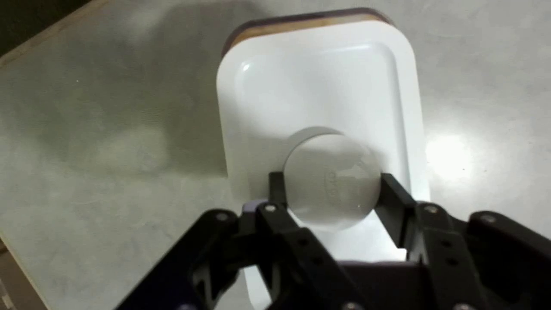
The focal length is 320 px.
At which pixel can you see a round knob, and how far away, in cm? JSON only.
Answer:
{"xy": [332, 162], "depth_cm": 17.2}

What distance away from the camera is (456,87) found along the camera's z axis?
32.4 cm

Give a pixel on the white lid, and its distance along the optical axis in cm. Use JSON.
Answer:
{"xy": [319, 94], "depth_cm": 17.6}

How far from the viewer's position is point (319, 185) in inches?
6.80

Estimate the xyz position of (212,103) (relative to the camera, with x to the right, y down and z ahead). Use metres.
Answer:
(-0.071, -0.059, 0.347)

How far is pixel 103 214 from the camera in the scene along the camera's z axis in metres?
0.394

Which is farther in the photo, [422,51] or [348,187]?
[422,51]

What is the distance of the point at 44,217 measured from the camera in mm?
404

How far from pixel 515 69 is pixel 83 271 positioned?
55.8cm

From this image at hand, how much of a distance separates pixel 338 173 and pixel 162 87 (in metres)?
0.252

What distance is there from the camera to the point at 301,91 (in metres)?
0.176

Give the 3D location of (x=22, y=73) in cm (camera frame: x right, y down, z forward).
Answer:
(-28.8, -9.4, 35.9)

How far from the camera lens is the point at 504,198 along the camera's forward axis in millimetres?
345

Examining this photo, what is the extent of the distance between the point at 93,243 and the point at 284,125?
0.354 m

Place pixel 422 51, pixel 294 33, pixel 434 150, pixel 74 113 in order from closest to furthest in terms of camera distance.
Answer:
1. pixel 294 33
2. pixel 422 51
3. pixel 434 150
4. pixel 74 113

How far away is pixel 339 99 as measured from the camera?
176 mm

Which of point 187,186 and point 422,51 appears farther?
point 187,186

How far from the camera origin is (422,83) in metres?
0.325

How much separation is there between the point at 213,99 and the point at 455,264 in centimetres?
29.9
